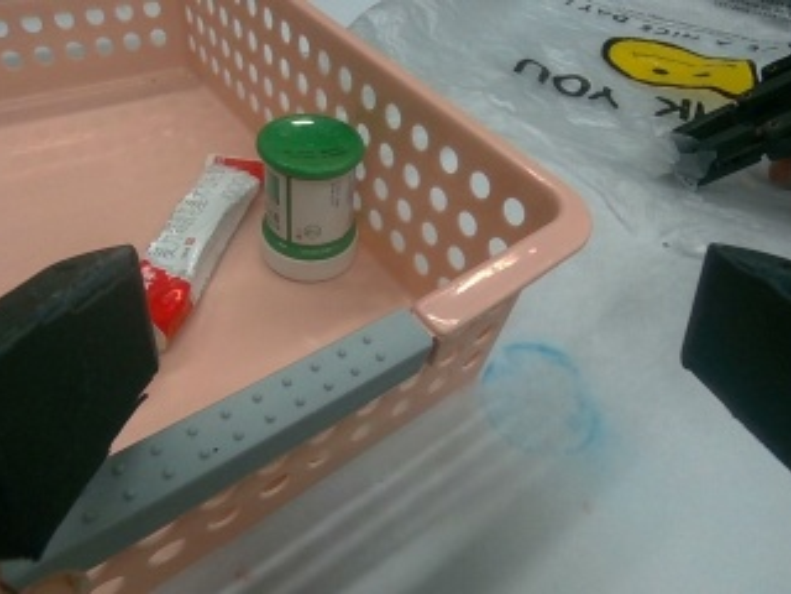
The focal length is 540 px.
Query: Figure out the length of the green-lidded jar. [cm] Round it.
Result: Roughly 6 cm
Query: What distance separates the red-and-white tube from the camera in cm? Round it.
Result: Roughly 21 cm
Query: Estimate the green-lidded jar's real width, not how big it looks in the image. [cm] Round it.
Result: Roughly 3 cm
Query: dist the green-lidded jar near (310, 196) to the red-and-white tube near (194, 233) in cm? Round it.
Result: Roughly 5 cm
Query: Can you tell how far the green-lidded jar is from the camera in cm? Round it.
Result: Roughly 19 cm
